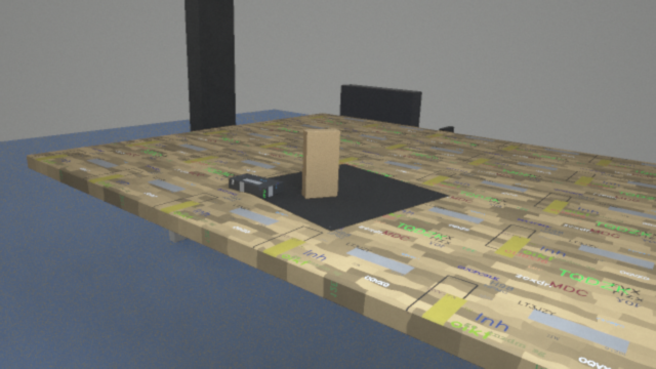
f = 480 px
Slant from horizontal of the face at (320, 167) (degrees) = 90°
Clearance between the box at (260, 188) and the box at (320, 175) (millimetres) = 35 mm
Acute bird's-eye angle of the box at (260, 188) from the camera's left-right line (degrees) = 35°
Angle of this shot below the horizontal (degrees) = 17°
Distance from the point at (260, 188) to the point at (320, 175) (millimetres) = 99 mm
